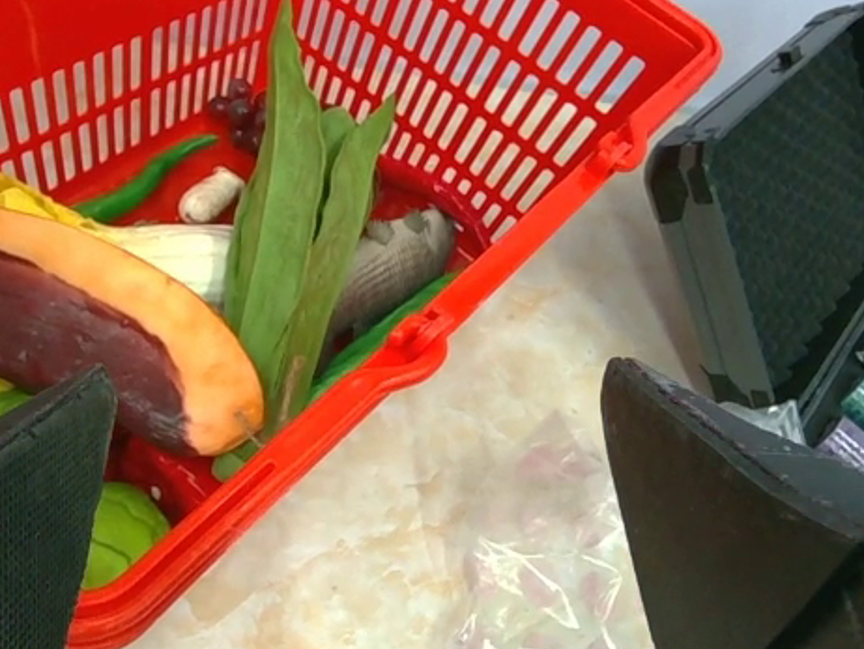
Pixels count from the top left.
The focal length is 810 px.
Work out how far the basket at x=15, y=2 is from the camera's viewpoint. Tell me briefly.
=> 42.7 cm or so.
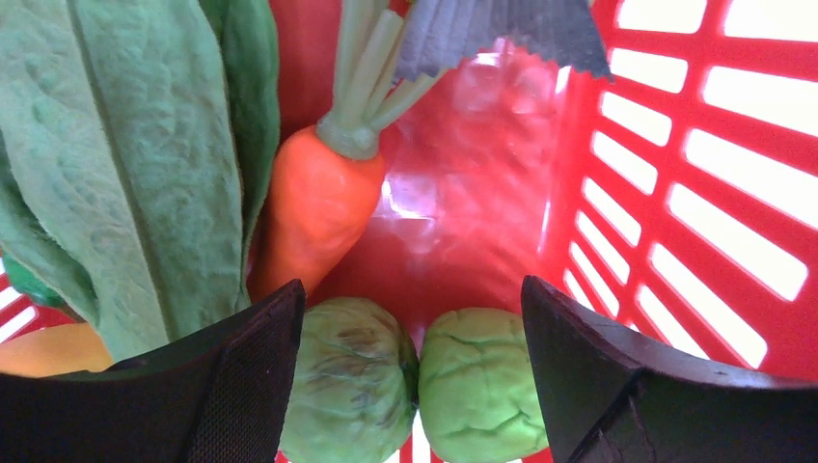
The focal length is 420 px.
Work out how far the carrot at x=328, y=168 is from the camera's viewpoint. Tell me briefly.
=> 14.1 cm or so.
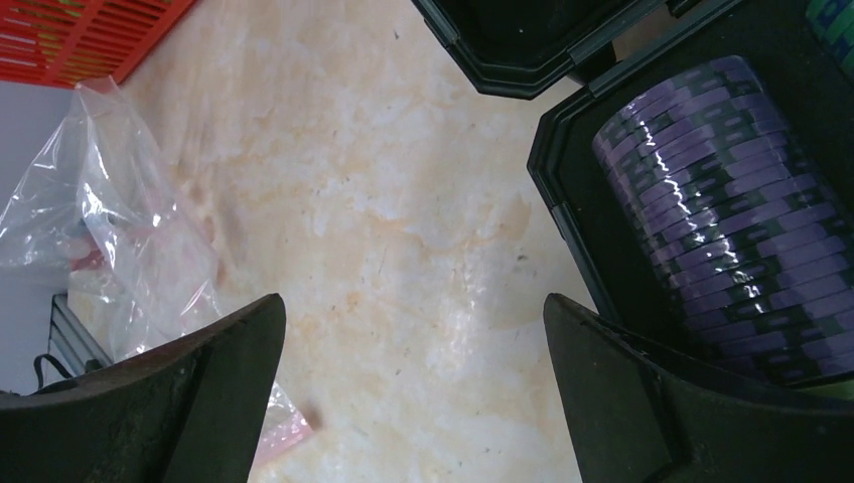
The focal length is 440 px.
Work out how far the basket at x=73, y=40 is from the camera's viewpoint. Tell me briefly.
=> 39.1 cm or so.
